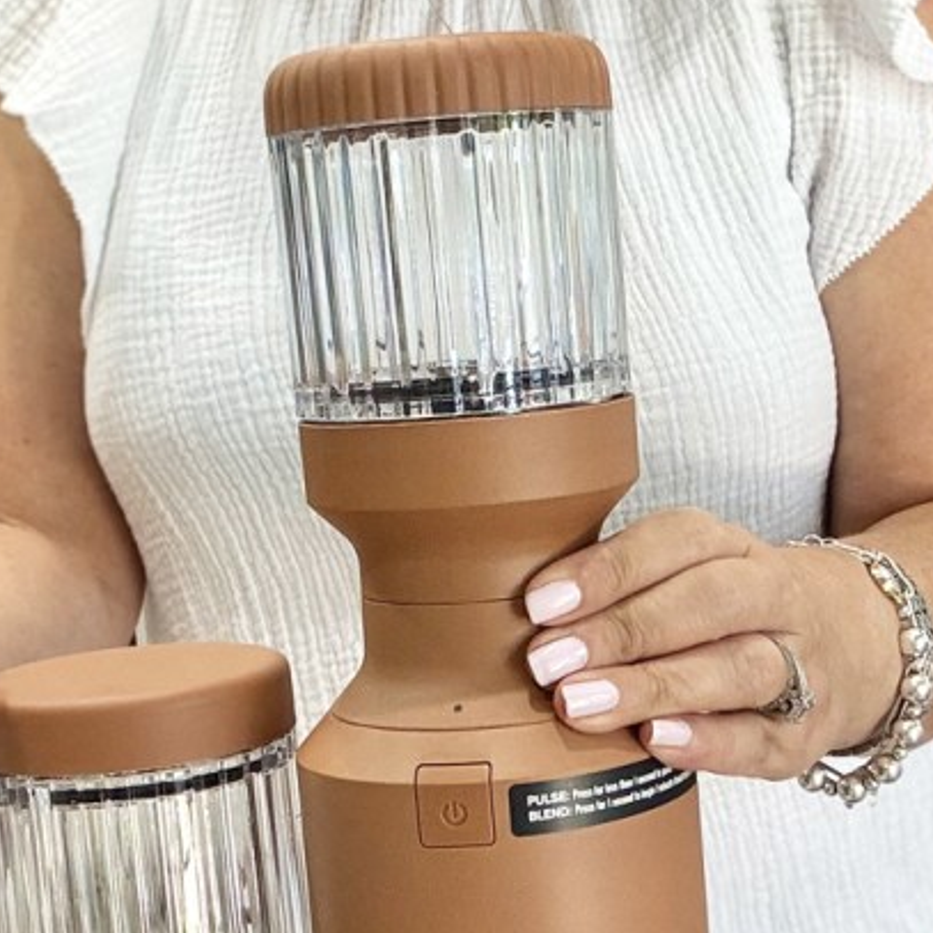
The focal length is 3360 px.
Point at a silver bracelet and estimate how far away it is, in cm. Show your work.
Location: (906, 695)
Endpoints: (872, 796), (899, 567)
Apparent span = √((899 − 872)² + (796 − 567)²) = 231 px
Physical span ≈ 6.7 cm
Depth = focal length × physical span ÷ apparent span = 3360 × 6.7 ÷ 231 = 97.5 cm
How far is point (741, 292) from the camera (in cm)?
108.0
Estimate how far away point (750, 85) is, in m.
1.069
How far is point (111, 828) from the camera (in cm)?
92.2
